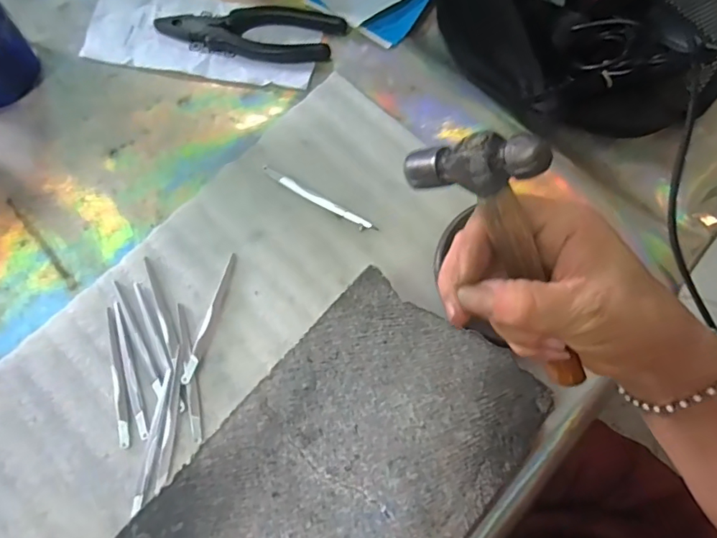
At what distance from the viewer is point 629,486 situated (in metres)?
0.423

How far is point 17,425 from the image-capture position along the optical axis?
35.8 centimetres

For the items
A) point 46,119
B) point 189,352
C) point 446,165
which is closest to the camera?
point 446,165

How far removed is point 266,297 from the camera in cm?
38.7

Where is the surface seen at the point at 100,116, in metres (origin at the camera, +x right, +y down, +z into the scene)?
(-0.225, -0.133, 0.436)

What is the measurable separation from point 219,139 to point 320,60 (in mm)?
114

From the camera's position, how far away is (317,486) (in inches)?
11.75

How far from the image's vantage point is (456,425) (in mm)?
309

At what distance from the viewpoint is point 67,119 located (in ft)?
1.435

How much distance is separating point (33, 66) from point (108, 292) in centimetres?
22.3

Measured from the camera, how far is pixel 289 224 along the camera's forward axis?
40.1 cm

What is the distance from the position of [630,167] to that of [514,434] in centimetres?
26.6

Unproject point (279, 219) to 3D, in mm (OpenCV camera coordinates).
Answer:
(-63, -40, 402)

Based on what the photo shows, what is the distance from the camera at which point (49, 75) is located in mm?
453

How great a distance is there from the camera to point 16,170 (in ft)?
1.365

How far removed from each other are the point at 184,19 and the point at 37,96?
147mm

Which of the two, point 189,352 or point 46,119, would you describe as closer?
point 189,352

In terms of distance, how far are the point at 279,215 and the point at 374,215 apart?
76 millimetres

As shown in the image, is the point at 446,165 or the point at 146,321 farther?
the point at 146,321

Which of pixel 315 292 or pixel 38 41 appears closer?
pixel 315 292

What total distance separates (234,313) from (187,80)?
8.52 inches

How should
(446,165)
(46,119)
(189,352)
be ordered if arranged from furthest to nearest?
(46,119)
(189,352)
(446,165)

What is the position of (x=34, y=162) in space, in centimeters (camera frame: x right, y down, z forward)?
(-27.1, -8.9, 42.0)
